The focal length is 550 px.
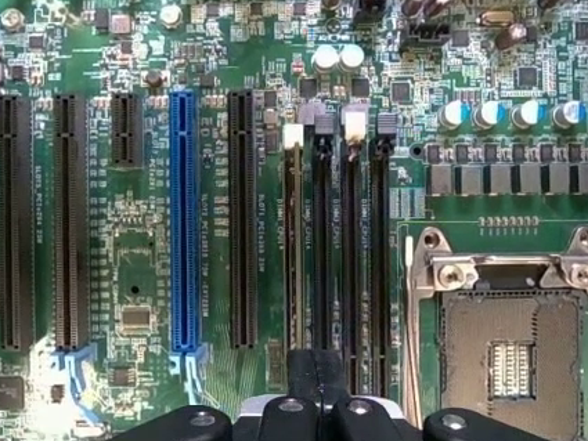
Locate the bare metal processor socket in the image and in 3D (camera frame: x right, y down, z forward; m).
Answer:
(508, 351), at (0.076, 0.047, 0.197)

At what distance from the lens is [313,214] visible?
7.61 inches

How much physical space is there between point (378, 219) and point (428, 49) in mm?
64

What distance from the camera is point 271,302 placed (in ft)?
0.64

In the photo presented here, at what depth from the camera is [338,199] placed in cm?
19.4

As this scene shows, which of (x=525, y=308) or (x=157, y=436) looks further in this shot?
(x=525, y=308)

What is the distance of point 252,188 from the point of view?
190mm

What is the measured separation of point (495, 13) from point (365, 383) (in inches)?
5.46

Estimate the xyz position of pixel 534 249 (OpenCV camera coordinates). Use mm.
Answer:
(86, 10, 198)

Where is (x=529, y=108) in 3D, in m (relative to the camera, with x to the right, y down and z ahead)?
(0.080, -0.038, 0.189)

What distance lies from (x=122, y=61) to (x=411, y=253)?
12.4 cm

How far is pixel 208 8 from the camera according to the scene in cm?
19.3

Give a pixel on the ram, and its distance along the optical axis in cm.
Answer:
[292, 228], 18.9 cm

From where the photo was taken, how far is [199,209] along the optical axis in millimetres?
193

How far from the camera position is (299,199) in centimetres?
17.5

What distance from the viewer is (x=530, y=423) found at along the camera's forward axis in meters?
0.20

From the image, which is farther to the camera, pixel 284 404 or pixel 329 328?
pixel 329 328

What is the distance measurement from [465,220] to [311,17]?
0.299ft

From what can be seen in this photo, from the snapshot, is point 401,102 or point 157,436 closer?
point 157,436

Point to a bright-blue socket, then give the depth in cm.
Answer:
(184,220), 18.7 cm
